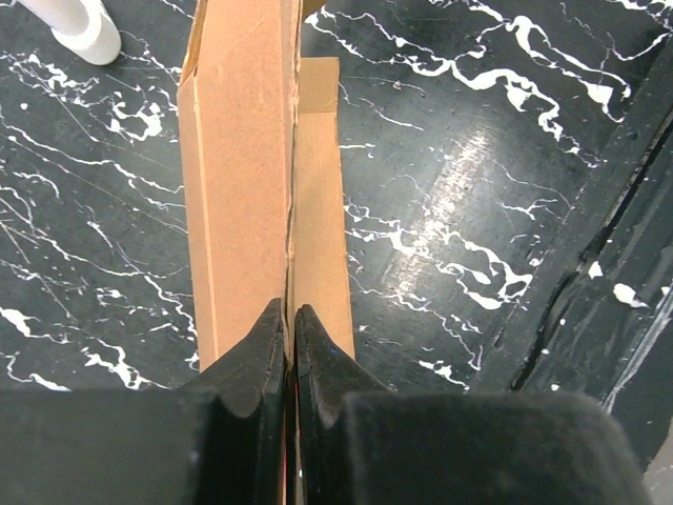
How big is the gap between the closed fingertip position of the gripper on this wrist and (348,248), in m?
0.209

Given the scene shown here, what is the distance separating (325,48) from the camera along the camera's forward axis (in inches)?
13.58

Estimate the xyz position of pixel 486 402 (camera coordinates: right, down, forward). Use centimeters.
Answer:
(1.1, 1.1, 3.4)

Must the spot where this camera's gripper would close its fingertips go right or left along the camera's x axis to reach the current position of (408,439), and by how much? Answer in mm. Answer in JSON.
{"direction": "right", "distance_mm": 20}

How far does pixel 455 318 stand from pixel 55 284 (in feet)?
1.044

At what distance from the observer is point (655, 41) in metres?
0.359

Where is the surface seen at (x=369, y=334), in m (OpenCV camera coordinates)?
(0.025, 0.064, 0.360)

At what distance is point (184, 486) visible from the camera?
3.1 centimetres

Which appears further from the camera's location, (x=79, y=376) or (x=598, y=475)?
(x=79, y=376)

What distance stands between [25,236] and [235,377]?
1.133ft

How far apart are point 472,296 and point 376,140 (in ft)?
0.464

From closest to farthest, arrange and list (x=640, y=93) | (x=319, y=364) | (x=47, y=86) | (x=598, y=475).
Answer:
(x=598, y=475)
(x=319, y=364)
(x=47, y=86)
(x=640, y=93)

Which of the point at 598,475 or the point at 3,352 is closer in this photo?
the point at 598,475

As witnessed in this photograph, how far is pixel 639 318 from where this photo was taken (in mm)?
373

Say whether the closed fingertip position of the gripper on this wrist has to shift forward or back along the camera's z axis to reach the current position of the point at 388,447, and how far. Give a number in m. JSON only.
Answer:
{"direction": "back", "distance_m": 0.117}

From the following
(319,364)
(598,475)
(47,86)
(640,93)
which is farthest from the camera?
(640,93)

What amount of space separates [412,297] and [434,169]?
0.099m

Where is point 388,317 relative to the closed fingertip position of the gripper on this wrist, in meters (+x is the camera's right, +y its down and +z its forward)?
(0.055, 0.031, 0.211)

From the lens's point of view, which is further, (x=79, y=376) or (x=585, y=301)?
(x=585, y=301)

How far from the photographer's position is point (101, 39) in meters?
0.297

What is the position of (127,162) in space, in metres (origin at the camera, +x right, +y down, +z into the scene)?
(-0.162, -0.070, 0.341)

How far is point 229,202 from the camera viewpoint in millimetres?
162

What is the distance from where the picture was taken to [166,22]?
1.104ft

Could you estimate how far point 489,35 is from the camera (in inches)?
13.84

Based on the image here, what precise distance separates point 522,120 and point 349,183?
13.9 cm

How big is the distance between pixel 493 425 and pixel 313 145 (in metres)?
0.318

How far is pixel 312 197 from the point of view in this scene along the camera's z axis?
335 millimetres
